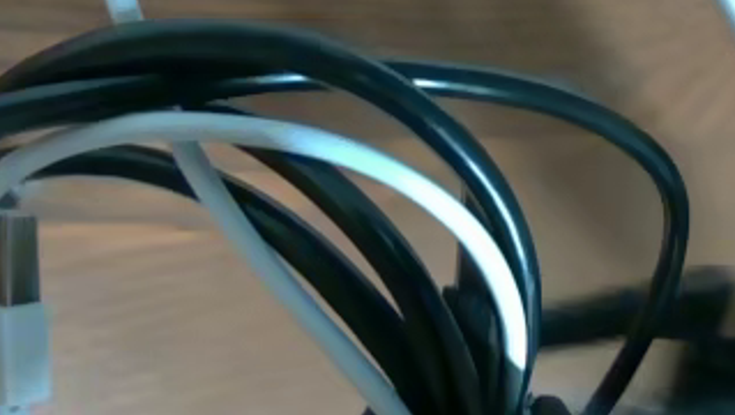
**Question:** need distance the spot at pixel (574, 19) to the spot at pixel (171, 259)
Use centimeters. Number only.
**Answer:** 26.3

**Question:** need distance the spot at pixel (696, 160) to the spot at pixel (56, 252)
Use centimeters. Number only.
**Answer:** 40.5

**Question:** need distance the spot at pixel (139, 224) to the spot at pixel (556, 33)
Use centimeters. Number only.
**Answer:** 24.7

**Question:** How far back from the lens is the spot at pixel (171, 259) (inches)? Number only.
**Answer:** 10.4

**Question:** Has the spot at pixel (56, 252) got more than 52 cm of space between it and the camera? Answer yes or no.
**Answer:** No

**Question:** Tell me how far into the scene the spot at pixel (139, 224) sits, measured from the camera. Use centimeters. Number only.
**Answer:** 25.8

